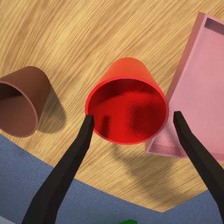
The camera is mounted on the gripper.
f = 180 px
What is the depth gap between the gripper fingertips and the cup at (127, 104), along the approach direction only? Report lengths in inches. 3.6 in
